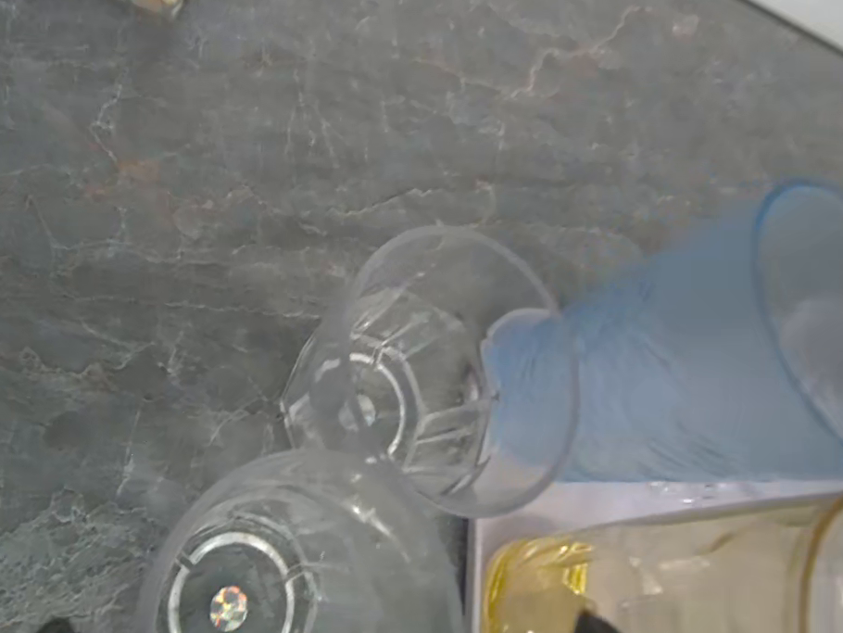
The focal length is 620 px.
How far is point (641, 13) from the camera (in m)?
0.433
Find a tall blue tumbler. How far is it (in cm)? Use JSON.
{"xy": [764, 348], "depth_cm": 16.0}
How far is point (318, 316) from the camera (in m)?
0.273
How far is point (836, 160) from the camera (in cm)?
47.0
